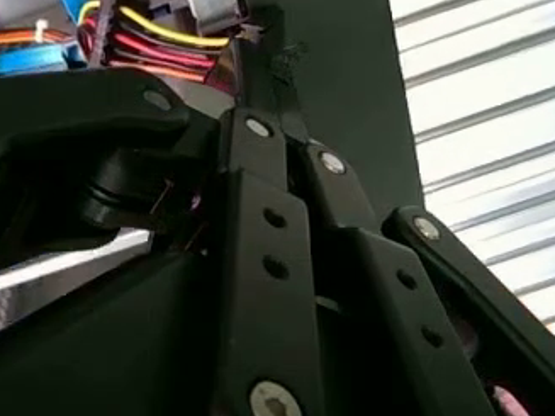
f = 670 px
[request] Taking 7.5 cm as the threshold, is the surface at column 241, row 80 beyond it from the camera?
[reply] Yes
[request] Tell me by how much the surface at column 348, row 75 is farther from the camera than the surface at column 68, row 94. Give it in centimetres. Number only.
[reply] 8.1
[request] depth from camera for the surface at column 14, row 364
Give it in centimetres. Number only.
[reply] 6.4
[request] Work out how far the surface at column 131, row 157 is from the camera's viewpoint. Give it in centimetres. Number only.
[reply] 10.5
